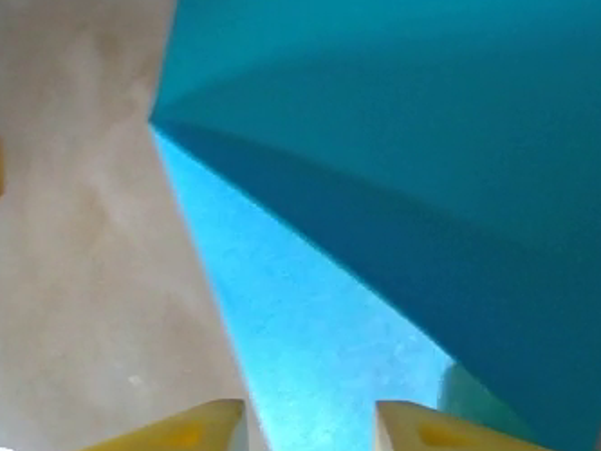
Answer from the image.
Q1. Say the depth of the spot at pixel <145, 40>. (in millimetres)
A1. 149 millimetres

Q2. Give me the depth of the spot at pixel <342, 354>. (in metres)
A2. 0.127 metres

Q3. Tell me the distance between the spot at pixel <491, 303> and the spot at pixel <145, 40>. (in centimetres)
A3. 9.0 centimetres

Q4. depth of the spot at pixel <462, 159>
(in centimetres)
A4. 11.1 centimetres

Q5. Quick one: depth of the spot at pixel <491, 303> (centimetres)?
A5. 11.0 centimetres

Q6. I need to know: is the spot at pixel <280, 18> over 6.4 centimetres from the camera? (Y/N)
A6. Y

